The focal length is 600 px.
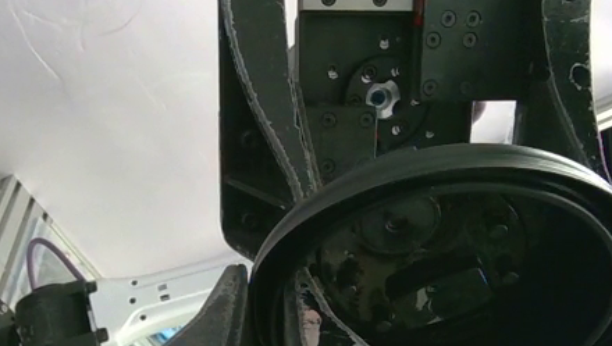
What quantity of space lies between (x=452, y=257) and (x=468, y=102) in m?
0.121

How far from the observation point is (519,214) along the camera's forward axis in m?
0.137

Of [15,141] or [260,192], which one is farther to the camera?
[15,141]

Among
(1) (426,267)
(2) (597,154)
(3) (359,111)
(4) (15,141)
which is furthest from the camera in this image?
(4) (15,141)

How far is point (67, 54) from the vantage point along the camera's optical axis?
2.357 feet

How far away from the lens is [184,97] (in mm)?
775

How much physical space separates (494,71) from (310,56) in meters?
0.071

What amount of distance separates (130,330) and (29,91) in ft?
1.197

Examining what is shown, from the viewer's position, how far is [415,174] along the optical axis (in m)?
0.116

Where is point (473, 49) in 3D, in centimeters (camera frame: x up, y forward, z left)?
(4.7, 23.5, -6.4)

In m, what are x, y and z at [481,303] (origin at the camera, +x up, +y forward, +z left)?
(-0.034, 0.157, -0.045)

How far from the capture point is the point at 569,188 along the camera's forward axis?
122 millimetres

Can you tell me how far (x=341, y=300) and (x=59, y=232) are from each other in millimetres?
791

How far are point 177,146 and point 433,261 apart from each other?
2.295 ft

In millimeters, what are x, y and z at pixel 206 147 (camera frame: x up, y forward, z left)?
(34, 819, 137)

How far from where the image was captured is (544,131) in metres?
0.218

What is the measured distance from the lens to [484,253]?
0.144m

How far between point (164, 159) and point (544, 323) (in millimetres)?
711

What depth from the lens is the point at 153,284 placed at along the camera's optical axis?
55.4 cm

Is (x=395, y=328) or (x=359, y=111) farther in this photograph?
(x=359, y=111)

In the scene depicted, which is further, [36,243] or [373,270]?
[36,243]

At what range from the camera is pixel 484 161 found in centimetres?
11.5

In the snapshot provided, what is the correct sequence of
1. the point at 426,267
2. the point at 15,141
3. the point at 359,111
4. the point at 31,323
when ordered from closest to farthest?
the point at 426,267 < the point at 359,111 < the point at 31,323 < the point at 15,141
